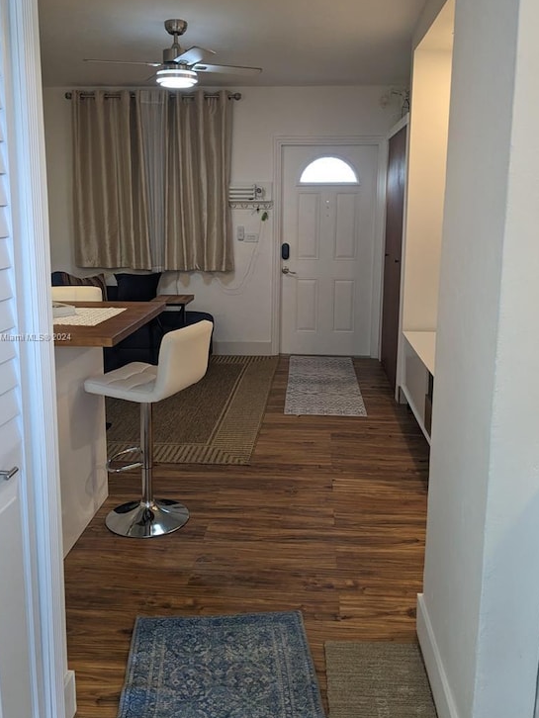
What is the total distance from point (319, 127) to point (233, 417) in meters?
3.06

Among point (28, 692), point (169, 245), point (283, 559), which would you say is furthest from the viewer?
point (169, 245)

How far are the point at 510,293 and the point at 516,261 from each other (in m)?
0.07

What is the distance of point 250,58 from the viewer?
5040 mm

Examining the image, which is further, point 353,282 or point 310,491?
point 353,282

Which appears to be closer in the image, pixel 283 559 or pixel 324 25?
pixel 283 559

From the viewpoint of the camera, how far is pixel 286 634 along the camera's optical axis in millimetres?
2294

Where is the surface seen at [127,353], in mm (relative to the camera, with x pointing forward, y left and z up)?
(5713, 1230, 48)

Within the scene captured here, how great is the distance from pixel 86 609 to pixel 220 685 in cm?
65

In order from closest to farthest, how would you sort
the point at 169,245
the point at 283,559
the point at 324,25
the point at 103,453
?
the point at 283,559
the point at 103,453
the point at 324,25
the point at 169,245

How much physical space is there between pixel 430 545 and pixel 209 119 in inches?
192

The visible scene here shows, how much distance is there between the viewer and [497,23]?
4.76ft

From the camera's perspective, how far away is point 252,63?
205 inches

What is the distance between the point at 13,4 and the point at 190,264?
491cm

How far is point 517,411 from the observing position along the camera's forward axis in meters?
1.46

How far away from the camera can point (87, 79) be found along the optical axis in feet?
19.0

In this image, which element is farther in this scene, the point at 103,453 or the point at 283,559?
the point at 103,453

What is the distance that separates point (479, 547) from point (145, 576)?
152 cm

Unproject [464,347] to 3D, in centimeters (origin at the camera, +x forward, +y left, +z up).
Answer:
(174, -51, 3)

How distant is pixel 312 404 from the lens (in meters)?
4.97

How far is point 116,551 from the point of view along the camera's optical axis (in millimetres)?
2844

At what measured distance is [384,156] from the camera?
20.1 feet

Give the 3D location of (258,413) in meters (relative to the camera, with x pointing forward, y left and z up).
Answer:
(4.73, 0.08, -0.39)
